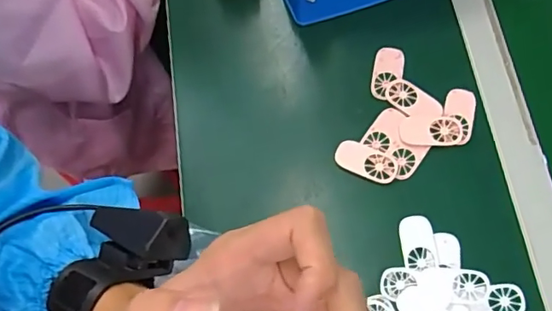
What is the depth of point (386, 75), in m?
0.487
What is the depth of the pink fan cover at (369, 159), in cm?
45.7
